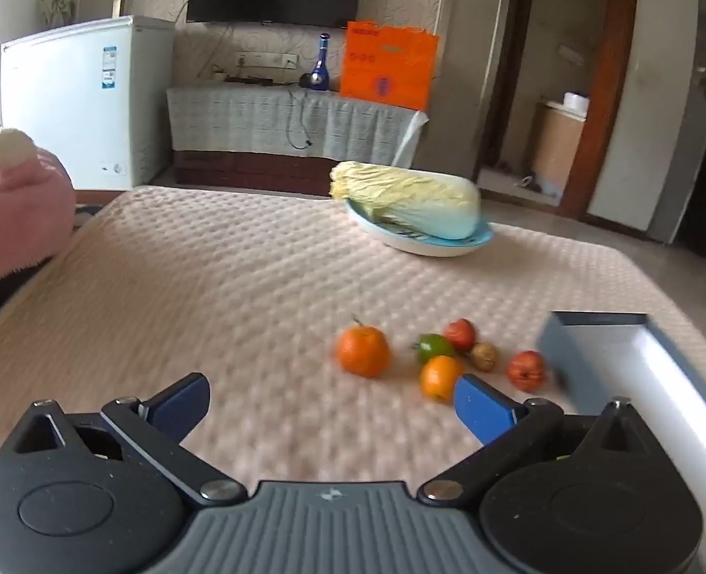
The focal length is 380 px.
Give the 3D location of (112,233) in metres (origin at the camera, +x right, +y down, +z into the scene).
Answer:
(-0.284, -0.064, 0.379)

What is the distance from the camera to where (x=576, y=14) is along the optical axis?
7.999 ft

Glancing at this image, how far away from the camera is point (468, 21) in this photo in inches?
65.75

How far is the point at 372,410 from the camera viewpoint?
252 mm

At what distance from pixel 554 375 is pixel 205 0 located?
2190 mm

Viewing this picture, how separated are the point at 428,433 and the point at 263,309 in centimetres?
17.3

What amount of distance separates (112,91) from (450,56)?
1734 mm

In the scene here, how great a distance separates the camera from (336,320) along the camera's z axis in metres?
0.33

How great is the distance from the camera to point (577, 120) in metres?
2.49

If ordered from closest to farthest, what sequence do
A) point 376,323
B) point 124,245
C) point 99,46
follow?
1. point 376,323
2. point 124,245
3. point 99,46

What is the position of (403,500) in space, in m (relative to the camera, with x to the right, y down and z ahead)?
(0.009, 0.035, 0.054)

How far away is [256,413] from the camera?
23.2cm

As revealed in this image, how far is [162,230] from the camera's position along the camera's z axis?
1.336ft

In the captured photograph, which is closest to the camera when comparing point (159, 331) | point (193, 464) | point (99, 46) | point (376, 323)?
point (193, 464)

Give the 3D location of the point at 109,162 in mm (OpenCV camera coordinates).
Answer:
(-1096, -573, 1394)

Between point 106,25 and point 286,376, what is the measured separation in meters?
1.69

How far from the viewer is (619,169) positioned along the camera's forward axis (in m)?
2.21

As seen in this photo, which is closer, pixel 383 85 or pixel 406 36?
pixel 406 36

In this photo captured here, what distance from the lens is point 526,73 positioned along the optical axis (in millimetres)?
2859

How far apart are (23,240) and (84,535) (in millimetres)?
347

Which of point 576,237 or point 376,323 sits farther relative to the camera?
point 576,237

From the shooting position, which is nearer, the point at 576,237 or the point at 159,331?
the point at 159,331

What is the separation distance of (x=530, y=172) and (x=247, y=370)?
11.869 ft
